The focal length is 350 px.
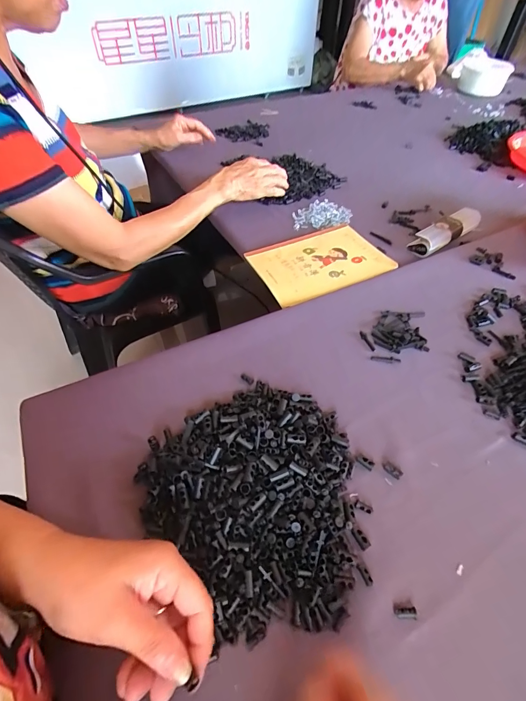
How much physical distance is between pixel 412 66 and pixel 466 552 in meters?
1.61

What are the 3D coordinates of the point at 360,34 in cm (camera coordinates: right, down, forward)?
(36.6, -118.9, 132.9)

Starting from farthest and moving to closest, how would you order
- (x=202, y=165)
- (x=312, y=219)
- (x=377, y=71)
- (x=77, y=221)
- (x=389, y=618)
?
(x=377, y=71) → (x=202, y=165) → (x=312, y=219) → (x=77, y=221) → (x=389, y=618)

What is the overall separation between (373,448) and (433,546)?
98mm

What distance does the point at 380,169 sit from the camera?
2.761ft

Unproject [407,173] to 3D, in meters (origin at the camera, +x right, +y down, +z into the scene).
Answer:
(0.345, -0.423, 0.843)

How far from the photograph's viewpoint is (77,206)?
52.0 cm

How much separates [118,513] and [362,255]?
51.5 centimetres

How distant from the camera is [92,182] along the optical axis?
0.61 m

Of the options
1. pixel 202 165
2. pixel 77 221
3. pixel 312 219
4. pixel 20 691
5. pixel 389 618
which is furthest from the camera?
pixel 202 165

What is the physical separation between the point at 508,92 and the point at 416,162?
0.90 metres

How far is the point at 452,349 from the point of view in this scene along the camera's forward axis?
46.3 centimetres

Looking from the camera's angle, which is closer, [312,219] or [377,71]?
[312,219]

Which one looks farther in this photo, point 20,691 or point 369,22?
point 369,22

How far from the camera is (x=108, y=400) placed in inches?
15.63

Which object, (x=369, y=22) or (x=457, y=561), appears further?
(x=369, y=22)

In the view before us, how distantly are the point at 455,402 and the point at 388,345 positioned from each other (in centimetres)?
10.3

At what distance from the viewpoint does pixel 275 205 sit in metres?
0.73

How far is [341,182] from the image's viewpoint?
0.80 metres

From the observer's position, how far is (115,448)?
0.36m

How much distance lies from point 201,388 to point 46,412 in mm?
172

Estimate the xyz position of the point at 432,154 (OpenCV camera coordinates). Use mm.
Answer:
(449, -518, 934)

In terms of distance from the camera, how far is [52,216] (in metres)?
0.51
